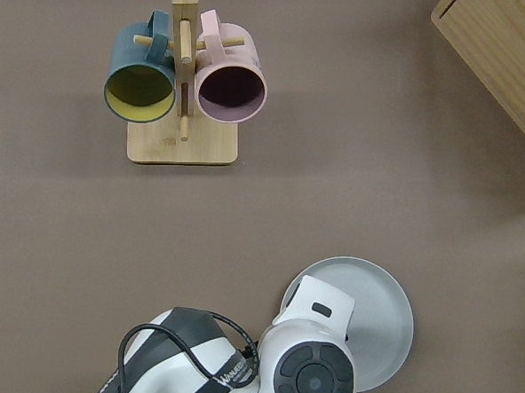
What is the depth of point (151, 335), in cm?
56.0
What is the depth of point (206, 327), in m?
0.575
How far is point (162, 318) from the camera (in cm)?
57.7
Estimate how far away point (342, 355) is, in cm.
52.6
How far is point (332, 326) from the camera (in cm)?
65.5
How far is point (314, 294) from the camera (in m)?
0.665
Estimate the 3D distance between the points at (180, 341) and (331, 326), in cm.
18.6
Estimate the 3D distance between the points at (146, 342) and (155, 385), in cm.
3.9
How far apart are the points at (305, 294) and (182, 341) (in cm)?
17.2
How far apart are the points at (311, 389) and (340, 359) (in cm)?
3.6
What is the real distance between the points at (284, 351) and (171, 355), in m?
0.102
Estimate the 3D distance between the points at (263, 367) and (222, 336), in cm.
6.2
